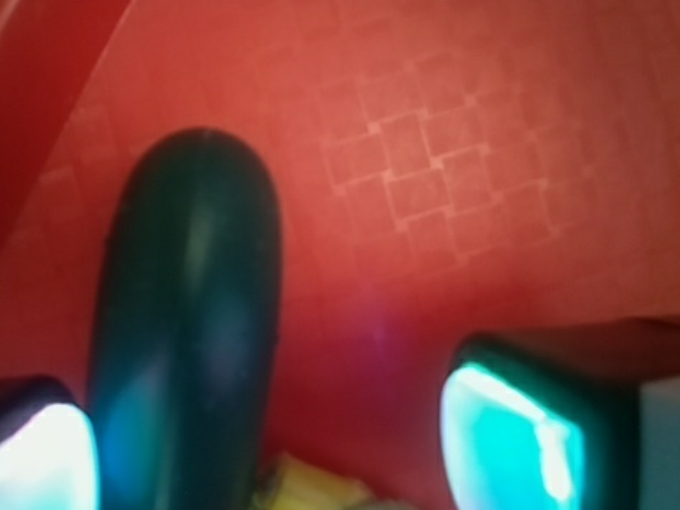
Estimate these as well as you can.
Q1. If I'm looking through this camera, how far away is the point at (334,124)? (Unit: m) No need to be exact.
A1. 0.10 m

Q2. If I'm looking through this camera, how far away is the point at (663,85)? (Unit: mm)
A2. 109 mm

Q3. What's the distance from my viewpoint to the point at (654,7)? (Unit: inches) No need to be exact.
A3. 4 in

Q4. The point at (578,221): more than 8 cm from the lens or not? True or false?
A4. true

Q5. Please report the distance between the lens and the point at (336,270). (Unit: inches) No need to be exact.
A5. 4 in

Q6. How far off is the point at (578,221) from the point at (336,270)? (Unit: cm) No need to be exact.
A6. 5 cm

